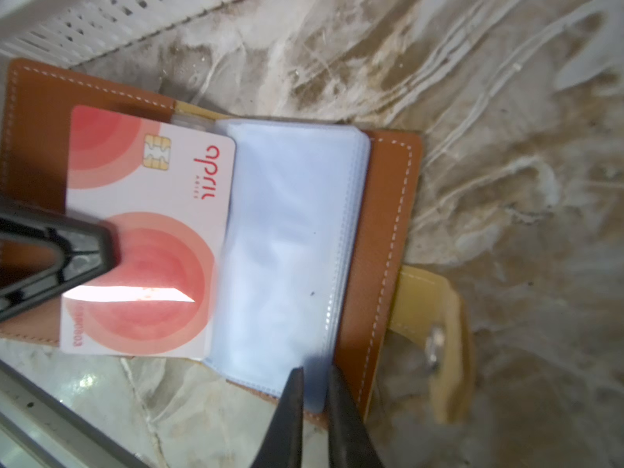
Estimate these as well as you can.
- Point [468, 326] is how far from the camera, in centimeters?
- 8.4 cm from the camera.
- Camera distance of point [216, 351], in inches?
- 4.2 in.
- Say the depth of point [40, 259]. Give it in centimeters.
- It's roughly 9.6 cm from the lens.
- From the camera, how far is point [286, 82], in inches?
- About 4.2 in.
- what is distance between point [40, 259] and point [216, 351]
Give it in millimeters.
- Straight line: 70 mm.
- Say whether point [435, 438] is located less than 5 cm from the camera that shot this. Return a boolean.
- false
